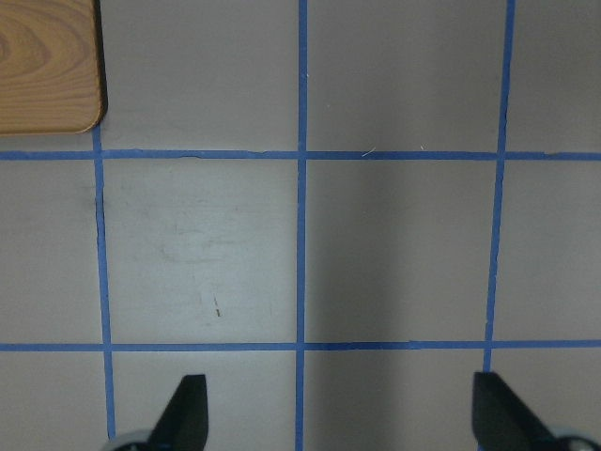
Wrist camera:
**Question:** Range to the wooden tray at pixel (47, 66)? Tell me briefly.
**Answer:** It's about 49.5 cm away.

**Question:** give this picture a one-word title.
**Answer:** grid

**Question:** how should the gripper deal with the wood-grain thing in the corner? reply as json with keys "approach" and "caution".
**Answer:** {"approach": "move the camera toward the top left to see all of it, then grip it by an edge", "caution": "most of it is out of frame, so check for anything on it before lifting or tilting"}

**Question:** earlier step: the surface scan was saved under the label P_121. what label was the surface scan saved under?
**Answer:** it was P_121

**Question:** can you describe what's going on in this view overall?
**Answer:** the camera is looking down at a plain grey surface divided up by blue lines into a grid. a brown wood-grain piece with a rounded corner pokes in at the top left, and dark gripper fingers show at the bottom left and right. nothing is being held, and the middle of the grid is empty apart from a few small marks.

